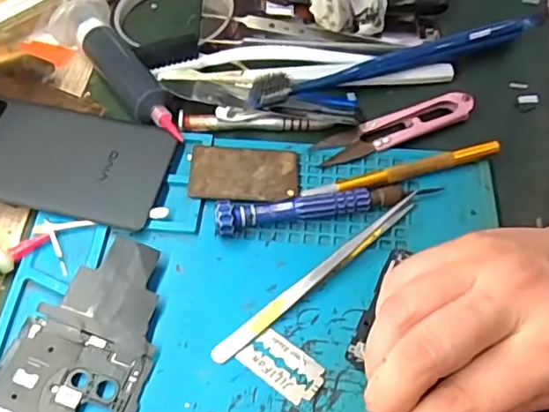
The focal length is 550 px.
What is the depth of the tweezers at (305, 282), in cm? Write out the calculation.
Edges: (213, 361), (414, 199)
True size parallel to the image plane: about 13.0 cm
Size in pixels = sqrt((414 - 213)^2 + (361 - 199)^2) = 258 px
Distance from the camera = focal length * true size / size in pixels = 550 * 13.0 / 258 = 27.7 cm
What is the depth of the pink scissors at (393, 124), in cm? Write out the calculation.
Edges: (313, 148), (470, 94)
True size parallel to the image plane: about 9.7 cm
Size in pixels = sqrt((470 - 313)^2 + (148 - 94)^2) = 166 px
Distance from the camera = focal length * true size / size in pixels = 550 * 9.7 / 166 = 32.1 cm
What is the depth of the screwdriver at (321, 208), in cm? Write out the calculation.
Edges: (214, 214), (407, 196)
True size parallel to the image plane: about 10.4 cm
Size in pixels = sqrt((407 - 214)^2 + (214 - 196)^2) = 194 px
Distance from the camera = focal length * true size / size in pixels = 550 * 10.4 / 194 = 29.5 cm
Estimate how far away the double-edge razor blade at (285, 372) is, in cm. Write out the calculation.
Edges: (250, 344), (315, 395)
True size parallel to the image plane: about 3.9 cm
Size in pixels = sqrt((315 - 250)^2 + (395 - 344)^2) = 83 px
Distance from the camera = focal length * true size / size in pixels = 550 * 3.9 / 83 = 25.8 cm
